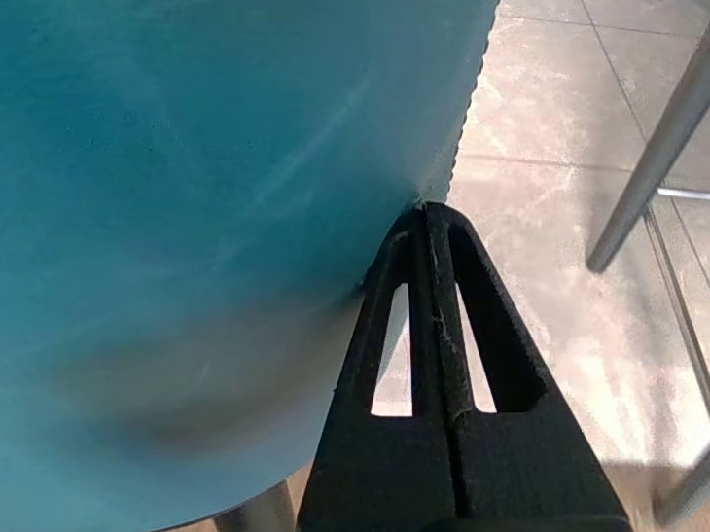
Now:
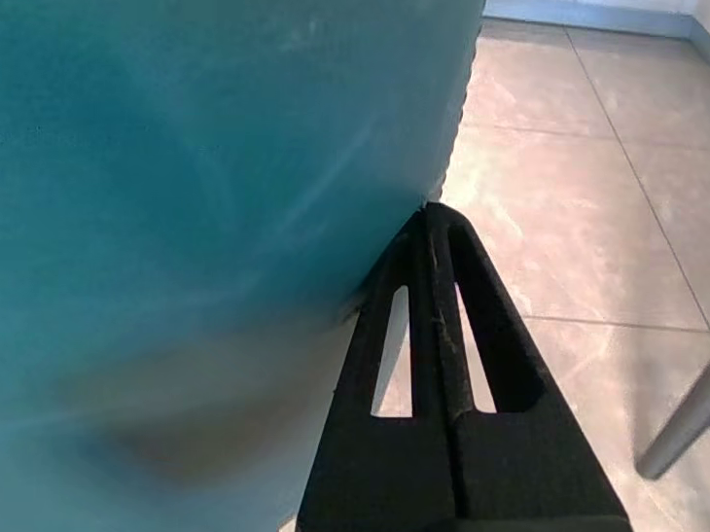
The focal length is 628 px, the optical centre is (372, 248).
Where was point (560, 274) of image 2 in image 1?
[533, 129]
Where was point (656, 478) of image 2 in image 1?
[602, 272]
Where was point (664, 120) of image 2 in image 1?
[637, 9]
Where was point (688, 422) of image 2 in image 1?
[625, 214]
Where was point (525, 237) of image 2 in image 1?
[503, 100]
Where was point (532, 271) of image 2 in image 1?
[509, 127]
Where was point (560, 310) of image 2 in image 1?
[531, 155]
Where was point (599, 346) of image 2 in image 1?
[562, 182]
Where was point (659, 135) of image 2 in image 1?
[631, 22]
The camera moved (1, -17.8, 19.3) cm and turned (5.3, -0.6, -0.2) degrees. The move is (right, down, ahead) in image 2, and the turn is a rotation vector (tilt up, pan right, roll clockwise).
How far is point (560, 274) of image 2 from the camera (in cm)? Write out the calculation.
In image 1: (533, 129)
Lens distortion: small
Without the rotation = (533, 129) rotated by (-5.3, 0.6, 0.2) degrees = (538, 189)
Shift in y = 189 - 274 = -85 px
Pixels from centre = 189 - 248 = -59 px
Depth = (focal length * move down - pixels from centre * move ahead) / shift = (628 * (-17.8) - (-59) * 19.3) / (-85) = (-11178.4 - (-1138.7)) / (-85) = -10039.7 / (-85) = 118.1 cm
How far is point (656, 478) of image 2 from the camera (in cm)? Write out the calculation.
In image 1: (602, 272)
Lens distortion: small
Without the rotation = (602, 272) rotated by (-5.3, 0.6, 0.2) degrees = (611, 332)
Shift in y = 332 - 478 = -146 px
Pixels from centre = 332 - 248 = 84 px
Depth = (focal length * move down - pixels from centre * move ahead) / shift = (628 * (-17.8) - 84 * 19.3) / (-146) = (-11178.4 - 1621.2) / (-146) = -12799.6 / (-146) = 87.7 cm
